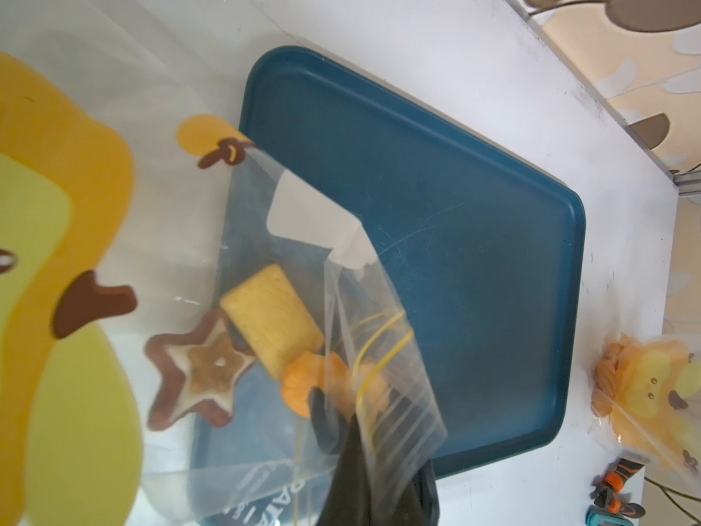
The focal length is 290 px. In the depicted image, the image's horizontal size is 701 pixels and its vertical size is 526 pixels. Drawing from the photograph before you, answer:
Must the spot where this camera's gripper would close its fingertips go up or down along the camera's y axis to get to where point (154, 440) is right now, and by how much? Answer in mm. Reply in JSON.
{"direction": "down", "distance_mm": 36}

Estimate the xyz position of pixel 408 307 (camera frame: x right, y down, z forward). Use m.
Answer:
(0.046, 0.032, 0.225)

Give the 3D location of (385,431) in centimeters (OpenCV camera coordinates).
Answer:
(1.0, 4.2, 7.8)

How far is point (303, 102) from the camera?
18.5 cm

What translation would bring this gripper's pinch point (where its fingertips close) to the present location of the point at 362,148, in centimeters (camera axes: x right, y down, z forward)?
(0.2, -12.4, 10.7)

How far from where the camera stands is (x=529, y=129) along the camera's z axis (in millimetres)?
294

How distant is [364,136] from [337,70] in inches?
1.59

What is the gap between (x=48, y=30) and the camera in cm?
13.7

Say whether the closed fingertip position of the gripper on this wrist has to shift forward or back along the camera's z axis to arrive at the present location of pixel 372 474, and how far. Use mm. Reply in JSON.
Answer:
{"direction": "back", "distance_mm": 27}

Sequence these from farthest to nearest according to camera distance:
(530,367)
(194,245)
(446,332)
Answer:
(530,367)
(446,332)
(194,245)

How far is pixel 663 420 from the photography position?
31.9 cm

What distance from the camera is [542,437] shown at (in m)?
0.312

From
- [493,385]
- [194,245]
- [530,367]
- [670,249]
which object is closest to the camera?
[194,245]

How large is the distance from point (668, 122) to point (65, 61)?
675 millimetres

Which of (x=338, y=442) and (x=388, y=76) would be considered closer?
(x=338, y=442)

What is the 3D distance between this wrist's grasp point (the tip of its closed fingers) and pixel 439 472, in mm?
199

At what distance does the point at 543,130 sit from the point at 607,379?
312 mm

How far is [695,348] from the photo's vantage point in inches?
12.03

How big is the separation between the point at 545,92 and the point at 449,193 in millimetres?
188

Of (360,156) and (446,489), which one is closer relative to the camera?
(360,156)

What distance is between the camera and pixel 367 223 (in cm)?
20.6

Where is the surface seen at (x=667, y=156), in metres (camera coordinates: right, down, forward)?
(0.566, -0.177, 0.479)

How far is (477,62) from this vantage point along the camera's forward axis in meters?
0.256

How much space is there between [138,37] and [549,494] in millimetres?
537

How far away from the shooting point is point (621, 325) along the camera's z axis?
1.348 feet

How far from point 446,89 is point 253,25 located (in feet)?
0.500

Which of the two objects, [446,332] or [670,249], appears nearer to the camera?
[446,332]
